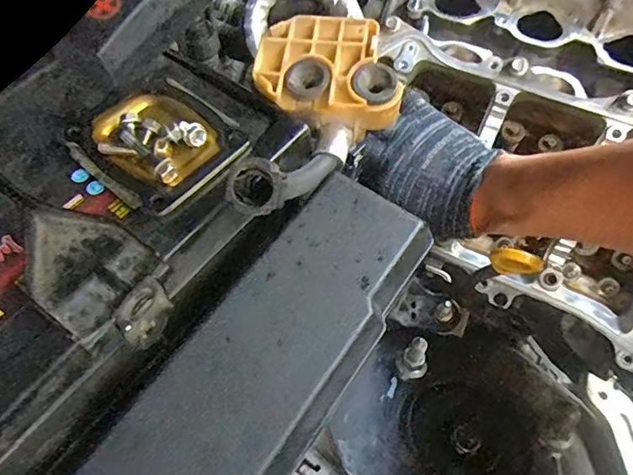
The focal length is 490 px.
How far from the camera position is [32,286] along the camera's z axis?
0.213 m

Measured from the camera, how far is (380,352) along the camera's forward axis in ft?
1.100

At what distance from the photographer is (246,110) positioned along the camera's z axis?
28.4 cm

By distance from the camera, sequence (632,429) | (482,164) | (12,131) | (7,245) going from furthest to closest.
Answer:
1. (482,164)
2. (632,429)
3. (12,131)
4. (7,245)

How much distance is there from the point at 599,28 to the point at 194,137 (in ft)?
1.909

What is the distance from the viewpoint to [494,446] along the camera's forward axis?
0.304 m

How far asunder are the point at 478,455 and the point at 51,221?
0.898ft

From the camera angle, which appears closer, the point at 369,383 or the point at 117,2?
the point at 117,2

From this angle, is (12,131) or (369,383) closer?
(12,131)

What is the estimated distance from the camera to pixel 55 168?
0.848ft

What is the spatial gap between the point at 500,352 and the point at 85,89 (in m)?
0.322

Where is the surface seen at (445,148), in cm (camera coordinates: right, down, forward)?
(11.0, -7.5, 41.4)

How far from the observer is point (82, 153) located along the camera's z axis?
0.837 ft

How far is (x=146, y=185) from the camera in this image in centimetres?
24.7

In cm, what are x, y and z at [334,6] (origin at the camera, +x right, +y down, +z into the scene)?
(1.2, -15.9, 33.6)

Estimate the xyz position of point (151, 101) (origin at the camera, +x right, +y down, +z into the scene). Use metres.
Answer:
(-0.093, -0.077, 0.276)

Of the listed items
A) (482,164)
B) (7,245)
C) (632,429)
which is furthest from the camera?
(482,164)

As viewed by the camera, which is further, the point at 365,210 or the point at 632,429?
the point at 632,429

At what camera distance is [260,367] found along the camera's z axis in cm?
21.7

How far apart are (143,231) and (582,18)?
61.7 cm

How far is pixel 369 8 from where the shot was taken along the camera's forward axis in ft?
2.200

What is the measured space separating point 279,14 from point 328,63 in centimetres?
10.8

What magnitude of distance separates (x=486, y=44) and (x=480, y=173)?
0.338 meters
